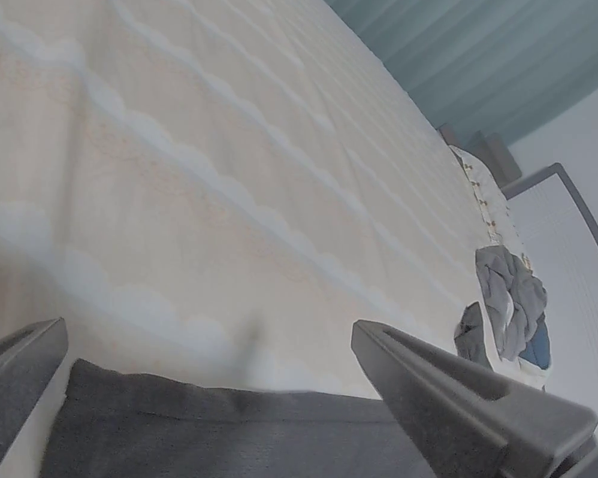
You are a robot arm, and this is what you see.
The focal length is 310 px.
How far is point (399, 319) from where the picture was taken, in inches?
Around 10.7 inches.
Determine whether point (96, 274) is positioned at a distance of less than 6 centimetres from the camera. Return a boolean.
False
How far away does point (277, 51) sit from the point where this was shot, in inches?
The depth is 11.8 inches.
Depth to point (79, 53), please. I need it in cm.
Roughly 10.8 centimetres from the viewpoint.
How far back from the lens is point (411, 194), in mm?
Depth: 460 millimetres.
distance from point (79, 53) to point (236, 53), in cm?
I'd say 14.9 centimetres.
